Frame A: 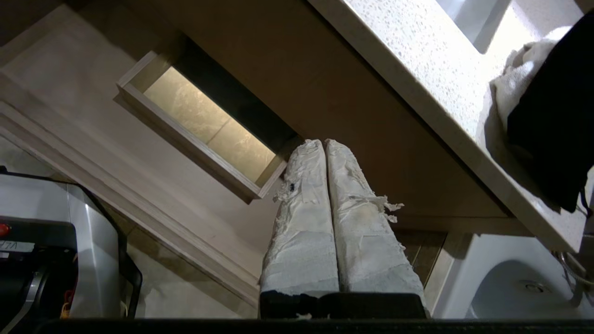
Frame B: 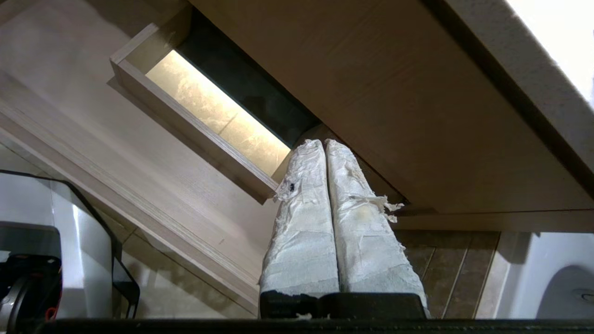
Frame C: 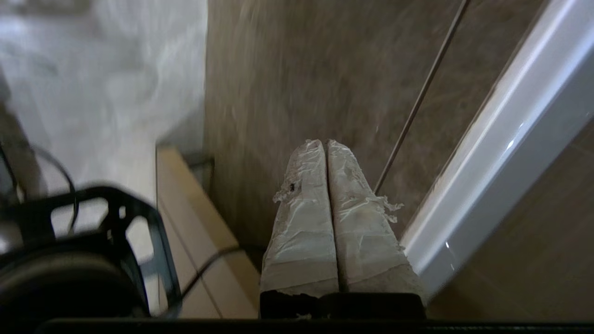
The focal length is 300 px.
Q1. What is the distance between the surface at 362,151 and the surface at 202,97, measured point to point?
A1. around 50.5 centimeters

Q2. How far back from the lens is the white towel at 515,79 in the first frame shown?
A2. around 39.6 centimeters

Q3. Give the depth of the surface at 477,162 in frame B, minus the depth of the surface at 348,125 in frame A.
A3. -8.1 centimeters

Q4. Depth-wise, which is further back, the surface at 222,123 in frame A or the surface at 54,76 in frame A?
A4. the surface at 222,123 in frame A

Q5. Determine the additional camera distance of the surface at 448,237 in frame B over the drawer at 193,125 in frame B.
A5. around 14.0 centimeters

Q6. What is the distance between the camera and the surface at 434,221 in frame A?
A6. around 67.4 centimeters

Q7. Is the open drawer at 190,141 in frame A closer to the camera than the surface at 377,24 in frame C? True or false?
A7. false

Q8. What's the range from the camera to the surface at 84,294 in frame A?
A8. around 61.9 centimeters

